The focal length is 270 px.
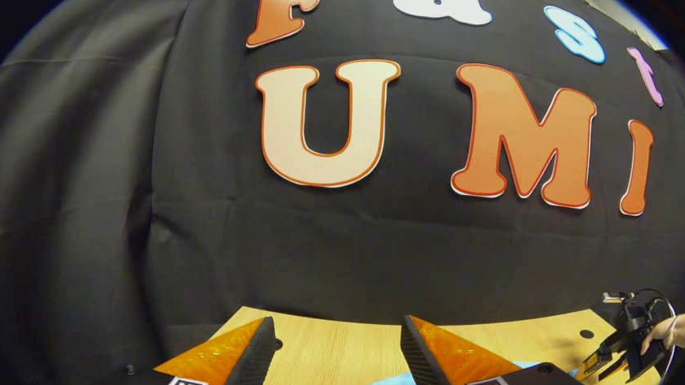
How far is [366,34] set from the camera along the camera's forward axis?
1.713 feet

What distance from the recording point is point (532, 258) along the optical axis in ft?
1.558

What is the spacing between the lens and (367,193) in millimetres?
568

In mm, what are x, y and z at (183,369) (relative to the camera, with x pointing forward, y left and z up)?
(72, 71, -86)

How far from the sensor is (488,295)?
0.527m

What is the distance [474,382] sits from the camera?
6.1 centimetres

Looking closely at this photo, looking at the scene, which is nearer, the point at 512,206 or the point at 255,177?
the point at 512,206

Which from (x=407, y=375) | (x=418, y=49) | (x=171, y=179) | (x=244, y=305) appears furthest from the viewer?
(x=244, y=305)

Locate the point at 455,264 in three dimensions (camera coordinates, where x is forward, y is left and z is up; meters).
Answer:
(0.538, -0.263, -0.183)

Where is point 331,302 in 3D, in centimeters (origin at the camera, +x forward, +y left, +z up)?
(63.8, 2.8, -33.4)

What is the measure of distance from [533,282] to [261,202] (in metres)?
0.747

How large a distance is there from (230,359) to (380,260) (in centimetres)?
52.5

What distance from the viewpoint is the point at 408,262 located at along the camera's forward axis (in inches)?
22.35

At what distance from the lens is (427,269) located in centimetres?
55.9

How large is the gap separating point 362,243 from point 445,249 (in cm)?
19.5

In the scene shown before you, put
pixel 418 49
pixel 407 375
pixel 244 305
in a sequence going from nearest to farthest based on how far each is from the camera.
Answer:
pixel 407 375, pixel 418 49, pixel 244 305

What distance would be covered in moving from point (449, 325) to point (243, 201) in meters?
0.680

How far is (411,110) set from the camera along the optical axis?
0.511 m

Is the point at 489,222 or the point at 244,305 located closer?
the point at 489,222

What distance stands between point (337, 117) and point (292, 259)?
1.367ft

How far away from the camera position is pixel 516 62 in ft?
1.367

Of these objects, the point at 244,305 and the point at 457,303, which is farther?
the point at 244,305

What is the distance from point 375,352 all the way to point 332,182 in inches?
18.39
